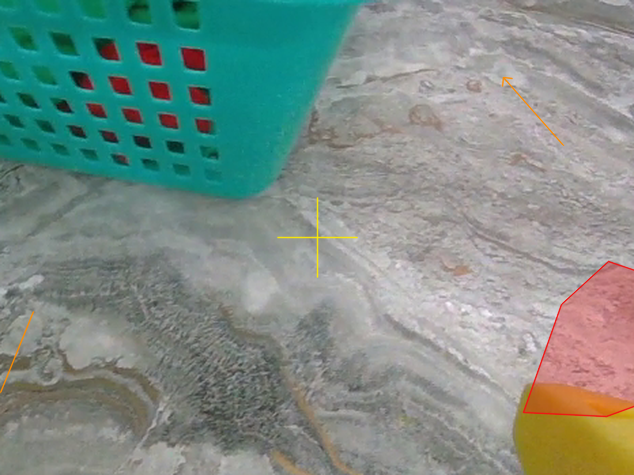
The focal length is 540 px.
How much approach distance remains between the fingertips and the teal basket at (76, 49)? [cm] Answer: 6.5
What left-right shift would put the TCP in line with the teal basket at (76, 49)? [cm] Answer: left: 4.3
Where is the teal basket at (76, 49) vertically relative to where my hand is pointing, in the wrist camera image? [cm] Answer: up: 5.2
